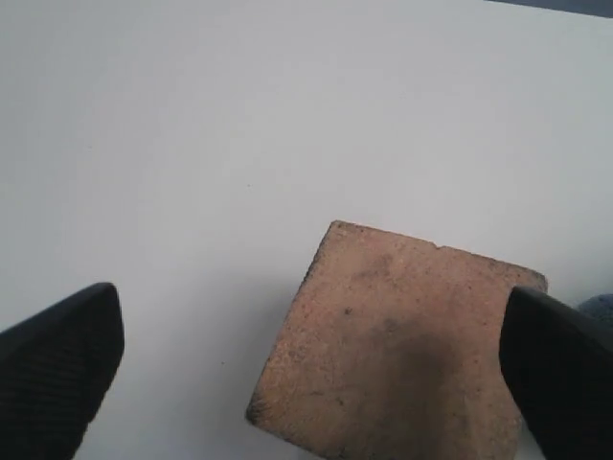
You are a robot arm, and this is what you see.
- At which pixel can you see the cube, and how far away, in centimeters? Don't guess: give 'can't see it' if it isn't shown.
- (x=392, y=355), 14cm
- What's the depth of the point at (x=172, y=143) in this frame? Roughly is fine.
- roughly 32cm
